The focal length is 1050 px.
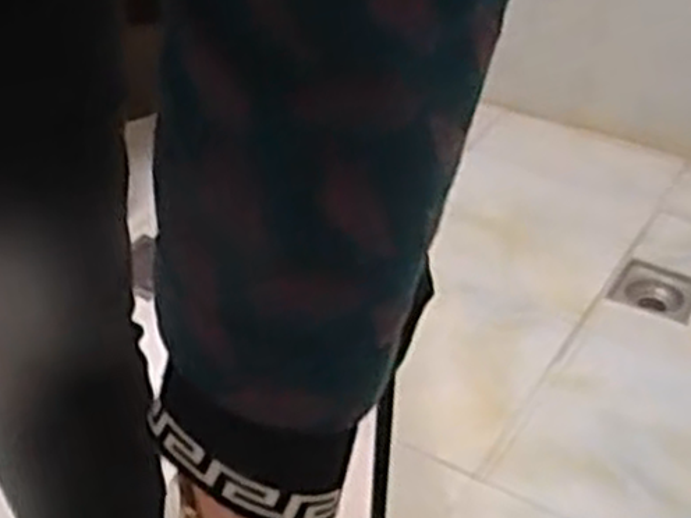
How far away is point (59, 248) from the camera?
600 mm

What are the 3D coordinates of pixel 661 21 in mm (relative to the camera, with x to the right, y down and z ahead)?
(433, -328, 1481)

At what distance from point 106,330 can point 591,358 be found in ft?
2.134

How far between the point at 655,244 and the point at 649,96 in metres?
0.298

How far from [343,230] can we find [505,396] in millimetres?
842

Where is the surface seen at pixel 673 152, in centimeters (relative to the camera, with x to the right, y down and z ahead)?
(44.3, -14.5, 145.9)

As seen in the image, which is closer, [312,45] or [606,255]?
[312,45]

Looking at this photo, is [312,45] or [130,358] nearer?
[312,45]

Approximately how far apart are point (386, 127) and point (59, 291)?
0.374 metres

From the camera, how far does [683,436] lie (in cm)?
105.8

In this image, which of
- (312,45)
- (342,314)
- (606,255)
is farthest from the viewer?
(606,255)

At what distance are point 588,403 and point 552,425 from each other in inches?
1.96

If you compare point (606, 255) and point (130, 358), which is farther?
point (606, 255)

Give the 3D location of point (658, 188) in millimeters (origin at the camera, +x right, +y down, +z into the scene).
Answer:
(402, -91, 1391)

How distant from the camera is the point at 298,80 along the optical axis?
28.8 cm

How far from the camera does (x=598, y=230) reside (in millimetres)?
1293

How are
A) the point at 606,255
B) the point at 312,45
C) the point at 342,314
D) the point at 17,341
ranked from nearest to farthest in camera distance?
1. the point at 312,45
2. the point at 342,314
3. the point at 17,341
4. the point at 606,255

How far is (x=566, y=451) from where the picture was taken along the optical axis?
41.64 inches

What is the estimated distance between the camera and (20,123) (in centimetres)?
57.6

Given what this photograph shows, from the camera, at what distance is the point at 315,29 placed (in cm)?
27.9

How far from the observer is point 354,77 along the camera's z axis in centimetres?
28.3

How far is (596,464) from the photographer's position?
3.402 feet

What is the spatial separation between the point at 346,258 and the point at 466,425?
801 mm
